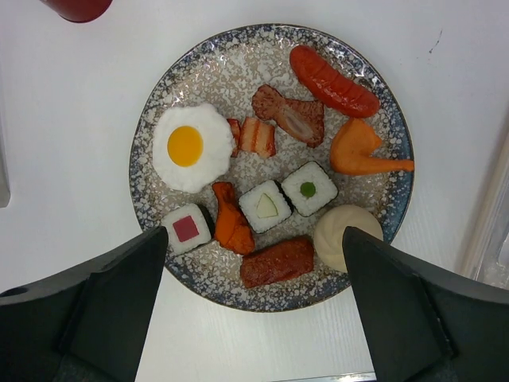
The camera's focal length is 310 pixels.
Q: In the direction the gripper is pointing, how far off is the red sausage at (336, 91)?
A) 161mm
B) 261mm
A: A) 161mm
Q: how far is the speckled plate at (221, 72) in front of gripper along the direction its pointing
A) 215mm
B) 322mm
C) 483mm
D) 144mm
A: A) 215mm
Q: How far are the pincers' tips from the red-centred sushi roll at (188, 224)?
A) 161mm
B) 111mm
C) 76mm
A: A) 161mm
Q: Does the end effector need a leftward or rightward shift to align with the speckled plate?
A) right
B) left
A: B) left
Q: Left or right of the claw is the red sausage at (336, 91)?
A) left
B) right
A: B) right
Q: How much farther forward along the approach axis is the fried egg than the fingertips?
A) 148mm
B) 74mm
A: A) 148mm
Q: Test item: indicate whether the fried egg is located left or right of the gripper.
A) left
B) right
A: A) left
